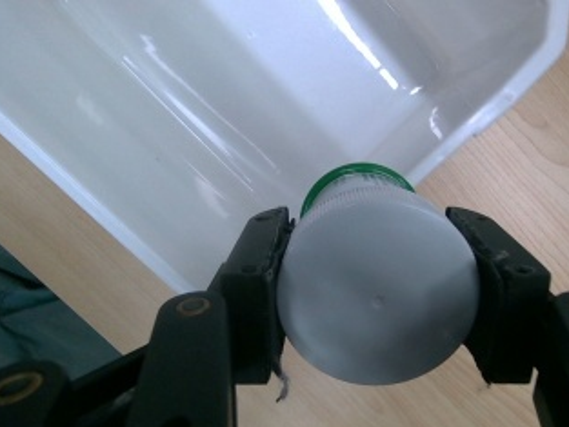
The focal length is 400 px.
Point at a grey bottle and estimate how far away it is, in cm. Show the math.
Pixel: (379, 291)
Opposite edges: (302, 356), (443, 215)
Size in pixels = √((443 - 302)² + (356 - 215)²) = 199 px
Physical size ≈ 4.1 cm
Depth = focal length · physical size / size in pixels = 400 · 4.1 / 199 = 8.2 cm
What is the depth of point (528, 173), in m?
0.269
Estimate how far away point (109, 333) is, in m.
0.309
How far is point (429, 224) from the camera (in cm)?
7.9
